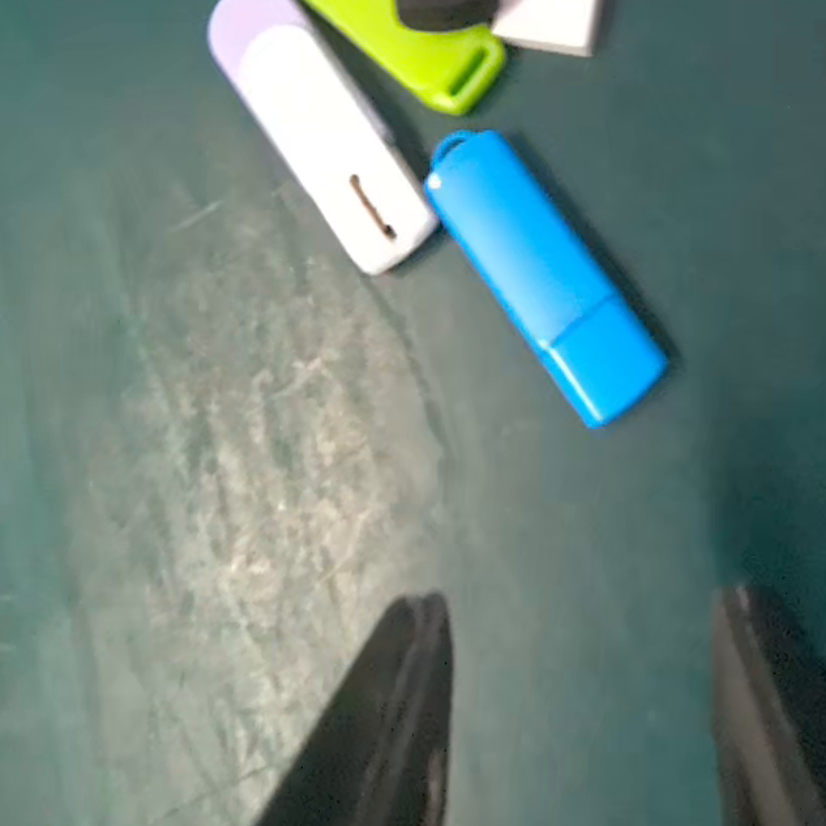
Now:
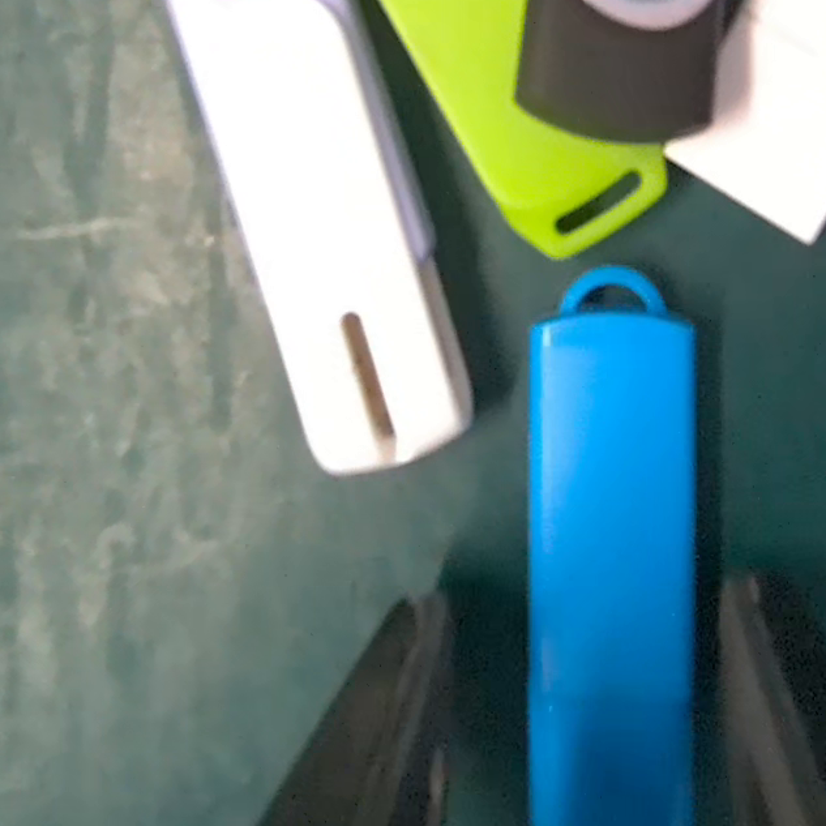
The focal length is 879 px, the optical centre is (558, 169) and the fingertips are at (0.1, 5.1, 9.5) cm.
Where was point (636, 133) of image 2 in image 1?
[469, 16]
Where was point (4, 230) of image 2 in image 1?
[160, 231]
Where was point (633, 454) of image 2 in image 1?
[509, 204]
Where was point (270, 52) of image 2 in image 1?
[277, 58]
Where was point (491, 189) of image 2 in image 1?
[410, 87]
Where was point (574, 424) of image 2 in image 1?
[467, 199]
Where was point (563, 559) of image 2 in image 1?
[502, 268]
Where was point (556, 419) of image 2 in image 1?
[456, 199]
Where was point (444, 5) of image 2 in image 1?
[359, 4]
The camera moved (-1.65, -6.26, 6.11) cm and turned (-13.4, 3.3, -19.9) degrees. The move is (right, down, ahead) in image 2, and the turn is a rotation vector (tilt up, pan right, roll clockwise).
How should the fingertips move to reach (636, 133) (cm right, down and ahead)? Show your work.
Same point in image 1: (469, 16)
Lens distortion: small
Without the rotation = (469, 16) rotated by (13.4, -3.3, 19.9) degrees = (509, -239)
Shift in y = -239 - 133 = -372 px
Pixels from centre = -239 - 169 = -408 px
Depth = (focal length * move down - pixels from centre * move ahead) / shift = (879 * (-6.26) - (-408) * 6.11) / (-372) = (-5502.54 - (-2492.88)) / (-372) = -3009.66 / (-372) = 8.1 cm
Right of the camera = (x - centre x) * depth / focal length = (636 - 558) * 8.1 / 879 = 0.7 cm
Down from the camera = (y - centre y) * depth / focal length = (133 - 169) * 8.1 / 879 = -0.3 cm
Offset = (right, down, depth) - fingertips = (0.7, -0.3, 8.1) - (0.1, 5.1, 9.5) = (0.6, -5.4, -1.4) cm
If I closed now, would that point be between the fingertips? no
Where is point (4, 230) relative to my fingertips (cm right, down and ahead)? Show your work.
Same point in image 1: (160, 231)
Lens distortion: small
Without the rotation = (160, 231) rotated by (13.4, -3.3, 19.9) degrees = (124, -131)
Shift in y = -131 - 230 = -361 px
Pixels from centre = -131 - 169 = -300 px
Depth = (focal length * move down - pixels from centre * move ahead) / shift = (879 * (-6.26) - (-300) * 6.11) / (-361) = (-5502.54 - (-1833)) / (-361) = -3669.54 / (-361) = 10.2 cm
Right of the camera = (x - centre x) * depth / focal length = (4 - 558) * 10.2 / 879 = -6.4 cm
Down from the camera = (y - centre y) * depth / focal length = (230 - 169) * 10.2 / 879 = 0.7 cm
Offset = (right, down, depth) - fingertips = (-6.4, 0.7, 10.2) - (0.1, 5.1, 9.5) = (-6.5, -4.4, 0.7) cm
If I closed now, would that point be between the fingertips? no
